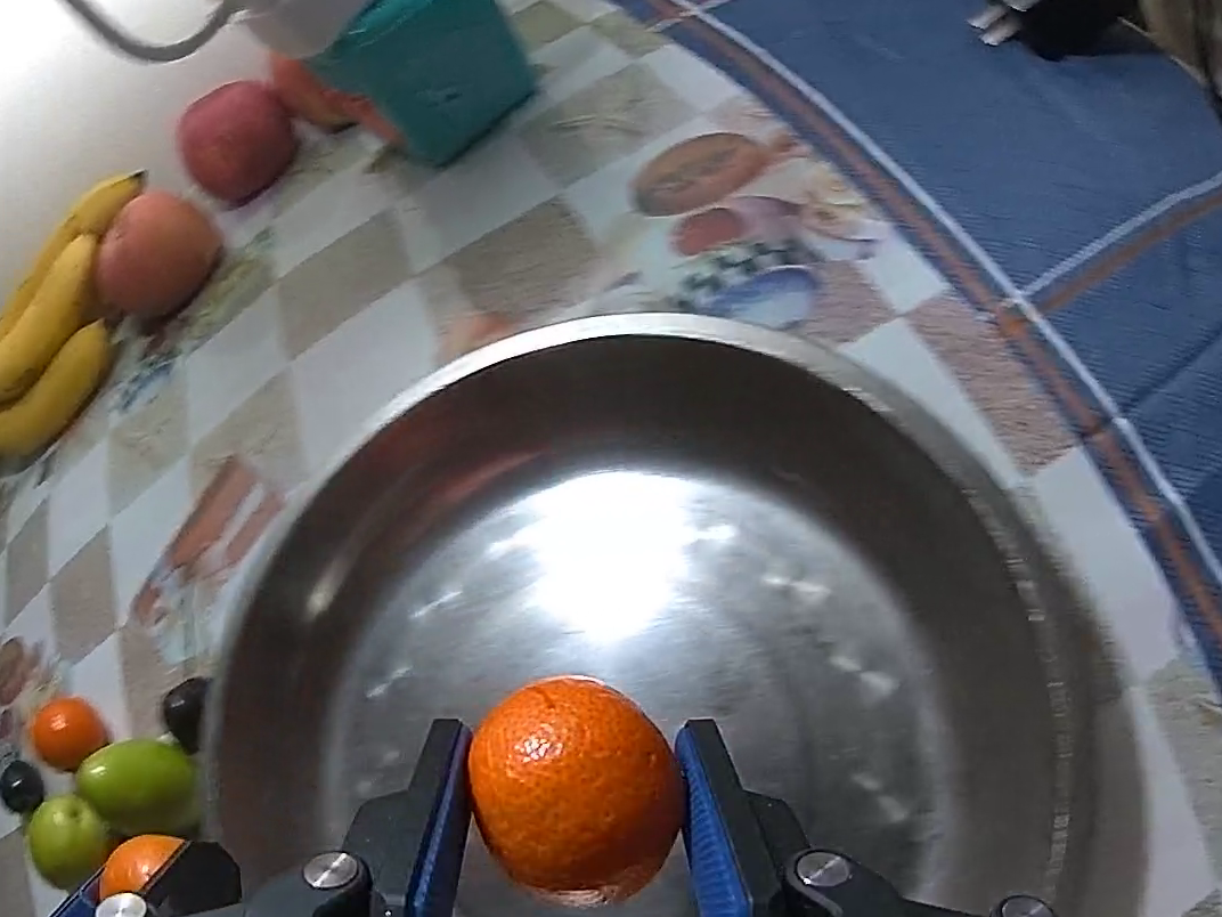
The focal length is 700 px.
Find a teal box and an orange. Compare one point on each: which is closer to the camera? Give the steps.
Teal box: at (433, 51), depth ≈ 23.1 cm
Orange: at (572, 777), depth ≈ 9.9 cm
Comparison: 9.9 < 23.1
Answer: orange
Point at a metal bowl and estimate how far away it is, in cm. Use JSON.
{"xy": [699, 514], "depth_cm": 18.8}
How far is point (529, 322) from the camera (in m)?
0.23
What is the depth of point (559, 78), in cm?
27.6
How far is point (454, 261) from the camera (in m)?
0.26
